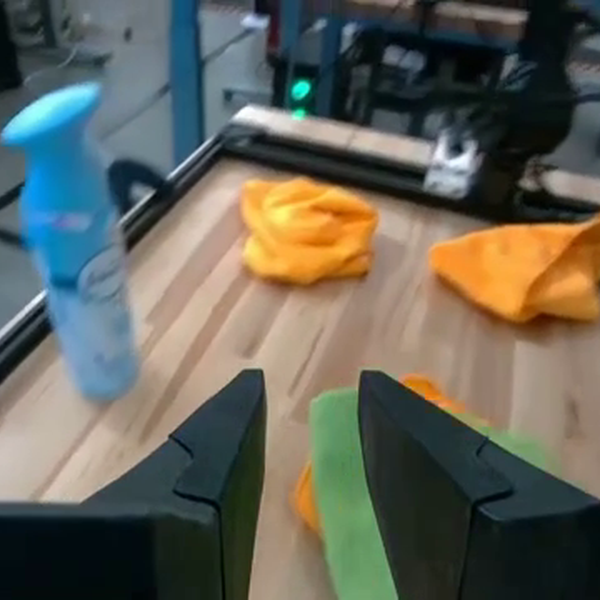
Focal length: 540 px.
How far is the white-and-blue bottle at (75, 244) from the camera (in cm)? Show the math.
True span ≈ 5.9 cm
Edges: (29, 251), (121, 238)
Span in the image = sqrt((121 - 29)^2 + (251 - 238)^2) = 93 px
Depth = focal length * true span / span in the image = 540 * 5.9 / 93 = 34.3 cm
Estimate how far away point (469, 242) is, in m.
0.578
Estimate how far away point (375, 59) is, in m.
2.048
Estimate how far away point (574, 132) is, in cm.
296.2
